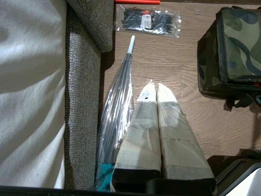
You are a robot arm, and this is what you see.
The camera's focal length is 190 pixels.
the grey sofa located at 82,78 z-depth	374 mm
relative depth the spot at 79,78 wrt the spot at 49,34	100 mm
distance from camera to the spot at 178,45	664 mm
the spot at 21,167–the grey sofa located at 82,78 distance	206 mm
